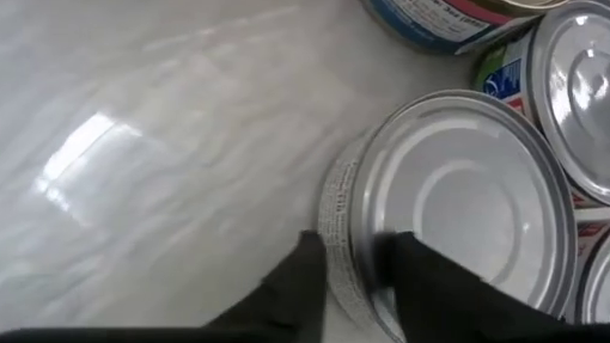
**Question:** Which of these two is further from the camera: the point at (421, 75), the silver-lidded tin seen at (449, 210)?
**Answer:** the point at (421, 75)

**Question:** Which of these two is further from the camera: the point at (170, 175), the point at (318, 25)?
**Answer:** the point at (318, 25)

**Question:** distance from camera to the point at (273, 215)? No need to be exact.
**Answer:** 125 mm

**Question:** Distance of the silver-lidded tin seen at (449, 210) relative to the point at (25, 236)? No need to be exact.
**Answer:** 121 mm

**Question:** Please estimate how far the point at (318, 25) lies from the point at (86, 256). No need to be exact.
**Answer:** 105 mm

